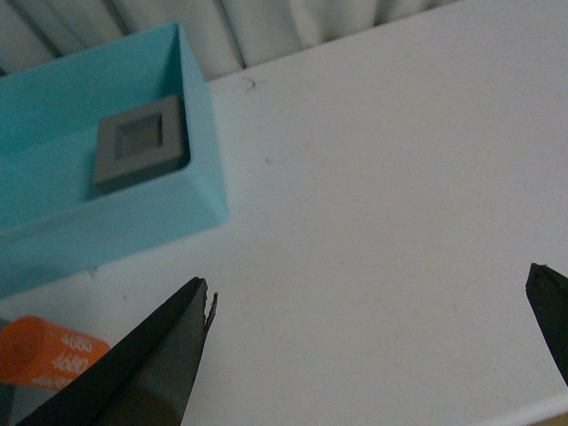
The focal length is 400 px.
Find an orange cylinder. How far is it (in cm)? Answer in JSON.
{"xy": [50, 351], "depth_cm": 29.3}
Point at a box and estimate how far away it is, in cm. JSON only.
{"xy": [108, 217], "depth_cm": 34.7}
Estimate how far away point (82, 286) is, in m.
0.406
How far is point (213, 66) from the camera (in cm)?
53.6
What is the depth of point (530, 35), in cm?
49.4
